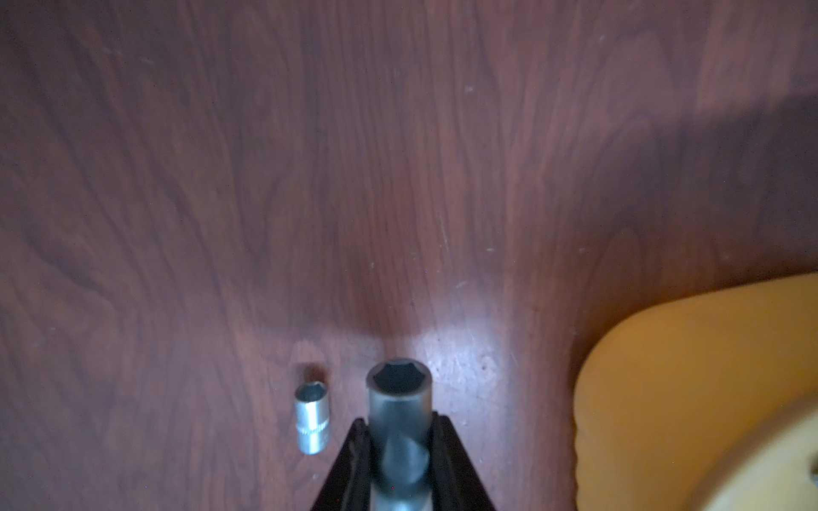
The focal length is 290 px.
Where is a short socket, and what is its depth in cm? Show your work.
Position in the image: (312, 418)
Edge pixels: (296, 418), (329, 417)
Size in pixels = √((329 − 296)² + (418 − 417)²) = 33 px
Actual size ≈ 1.4 cm
Depth = focal length × actual size / size in pixels = 290 × 1.4 / 33 = 12.3 cm
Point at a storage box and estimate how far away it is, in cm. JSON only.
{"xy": [663, 375], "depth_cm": 8.7}
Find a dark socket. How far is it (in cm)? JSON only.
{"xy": [401, 394], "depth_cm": 7.7}
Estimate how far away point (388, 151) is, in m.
0.11
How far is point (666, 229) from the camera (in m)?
0.12
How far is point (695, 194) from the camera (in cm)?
11.3
